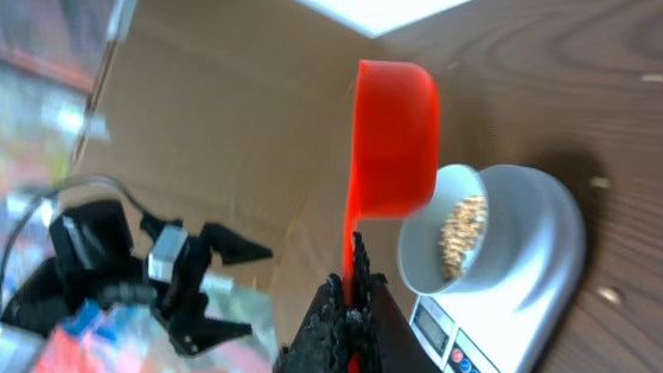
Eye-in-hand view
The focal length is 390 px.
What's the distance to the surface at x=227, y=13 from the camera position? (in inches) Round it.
about 37 in
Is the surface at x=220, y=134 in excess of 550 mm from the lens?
yes
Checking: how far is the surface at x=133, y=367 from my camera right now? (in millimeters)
about 1184 mm
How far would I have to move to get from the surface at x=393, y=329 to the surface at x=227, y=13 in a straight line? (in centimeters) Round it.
about 101 cm
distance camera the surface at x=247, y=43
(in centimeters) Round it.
about 97 cm
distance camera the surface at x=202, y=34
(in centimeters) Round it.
about 94 cm
